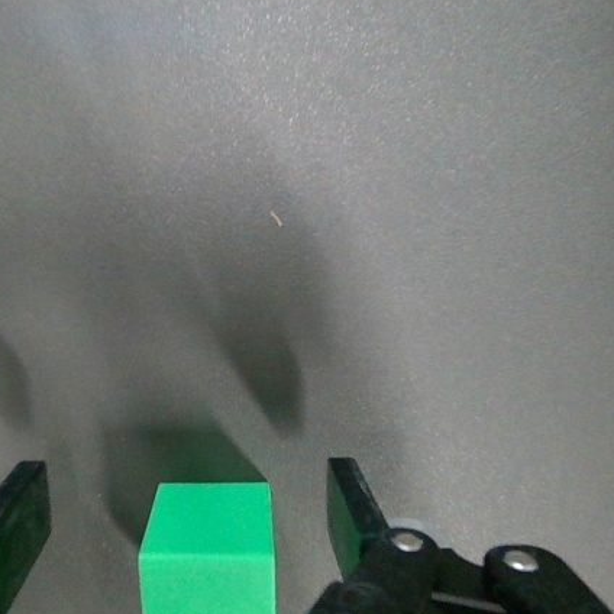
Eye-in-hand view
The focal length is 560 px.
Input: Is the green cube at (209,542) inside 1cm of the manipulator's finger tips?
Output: no
